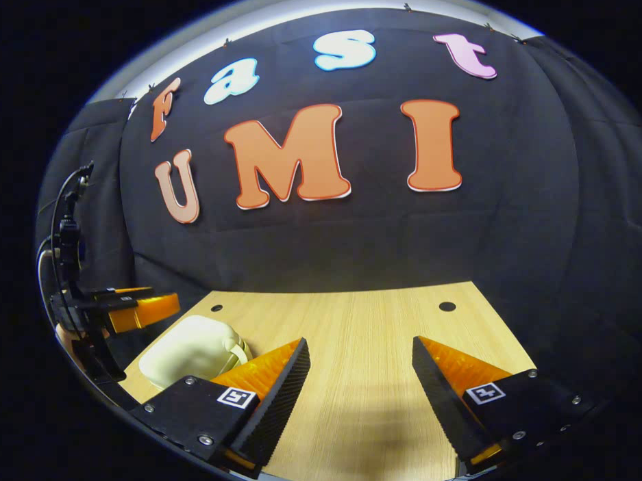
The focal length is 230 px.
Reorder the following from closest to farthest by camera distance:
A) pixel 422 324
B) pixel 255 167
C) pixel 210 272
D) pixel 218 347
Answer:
pixel 218 347
pixel 422 324
pixel 255 167
pixel 210 272

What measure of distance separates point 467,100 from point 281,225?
715 mm

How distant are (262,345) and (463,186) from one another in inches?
30.26

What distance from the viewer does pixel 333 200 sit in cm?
61.2

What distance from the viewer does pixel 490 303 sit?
2.054 feet

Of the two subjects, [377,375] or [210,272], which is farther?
[210,272]

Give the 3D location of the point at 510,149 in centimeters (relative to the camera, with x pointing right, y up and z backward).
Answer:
(54.8, 32.7, -41.7)

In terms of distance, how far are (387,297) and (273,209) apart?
493mm

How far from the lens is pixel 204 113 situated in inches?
21.68

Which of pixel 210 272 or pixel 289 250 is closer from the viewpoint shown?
pixel 289 250

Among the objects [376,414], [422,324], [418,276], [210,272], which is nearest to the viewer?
[376,414]

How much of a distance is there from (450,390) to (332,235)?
0.605 meters

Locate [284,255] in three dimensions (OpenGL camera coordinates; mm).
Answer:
(-123, -57, -736)

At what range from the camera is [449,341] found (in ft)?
1.405

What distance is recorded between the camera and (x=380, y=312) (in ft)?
2.041

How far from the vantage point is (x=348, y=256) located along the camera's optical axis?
2.258 feet

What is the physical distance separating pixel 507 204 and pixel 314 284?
28.63 inches

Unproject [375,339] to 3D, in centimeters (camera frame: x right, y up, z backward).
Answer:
(13.5, -29.3, -50.6)

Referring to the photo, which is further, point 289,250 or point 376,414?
point 289,250

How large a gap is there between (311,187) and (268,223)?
19.6 cm

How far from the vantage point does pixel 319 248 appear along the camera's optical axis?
69.3cm

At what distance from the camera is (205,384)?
76 millimetres

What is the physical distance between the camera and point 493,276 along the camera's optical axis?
60.1 cm
